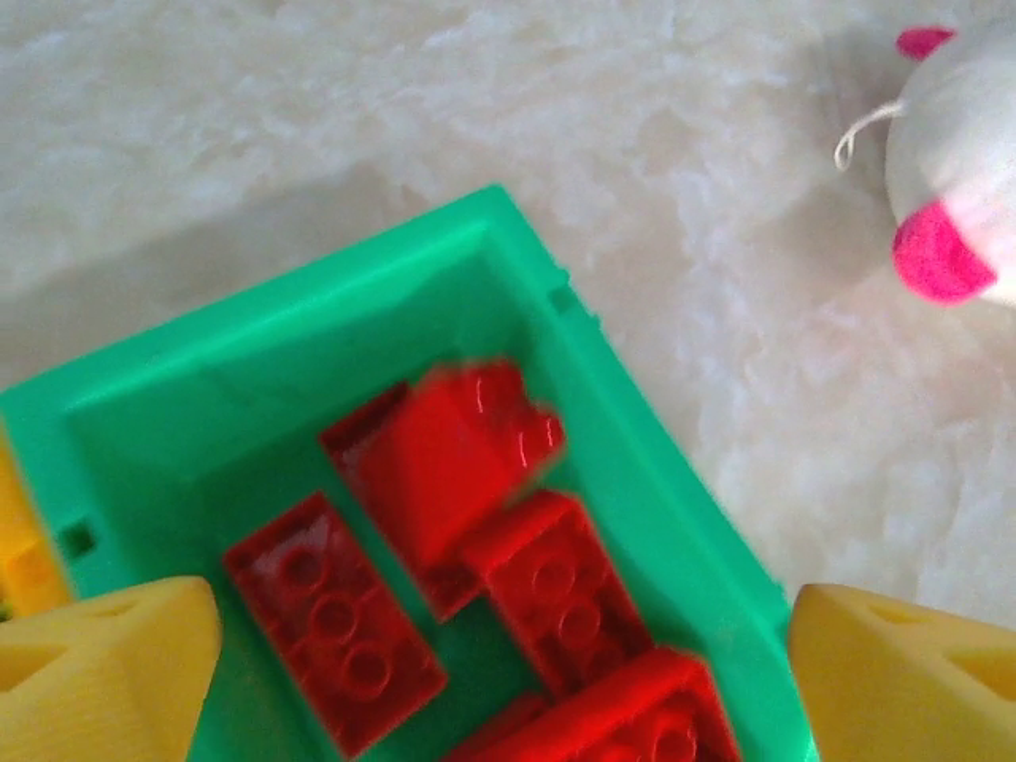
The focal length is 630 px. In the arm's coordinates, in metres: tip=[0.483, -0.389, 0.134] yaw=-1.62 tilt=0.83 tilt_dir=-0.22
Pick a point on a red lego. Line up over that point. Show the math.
Red lego: at (354, 651)
Where the gripper would land: (444, 615)
Error right in the image: about -0.024 m
Error up in the image: about -0.009 m
Image right, in the arm's axes = (cos(yaw), sin(yaw)) = (cos(-1.62), sin(-1.62)) = (-0.049, -0.999)
Image up, in the arm's axes = (-sin(yaw), cos(yaw)) = (0.999, -0.049)
Move = error right * image right + error up * image up = -0.024 * (-0.049, -0.999) + (-0.009) * (0.999, -0.049) = (-0.008, 0.024) m
Goal = tip + move = (0.483, -0.389) + (-0.008, 0.024) = (0.475, -0.365) m
Distance to move = sqrt((-0.008)^2 + 0.024^2) = 0.025 m
Lined up already (within 0.02 m)? 0.025 >= 0.02, so no
